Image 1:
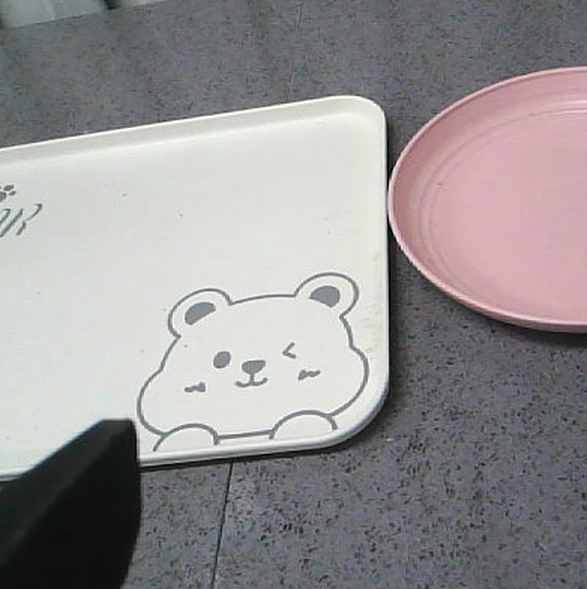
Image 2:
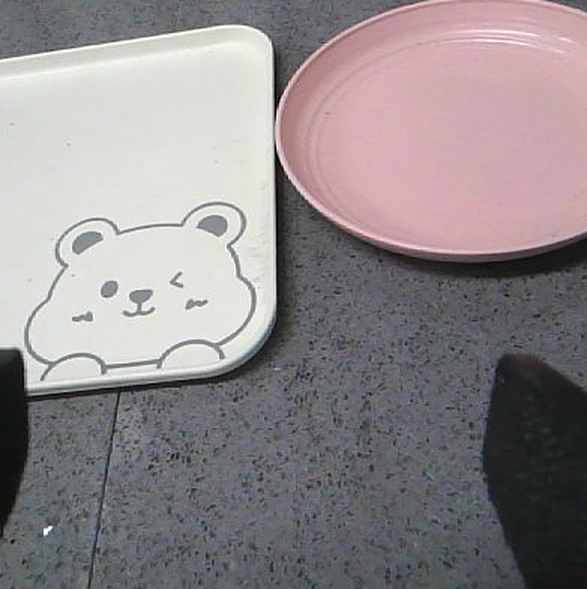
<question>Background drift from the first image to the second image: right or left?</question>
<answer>Left</answer>
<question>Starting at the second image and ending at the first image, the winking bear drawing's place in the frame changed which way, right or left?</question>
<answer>Right</answer>
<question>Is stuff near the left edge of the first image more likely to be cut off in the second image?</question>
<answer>Yes</answer>
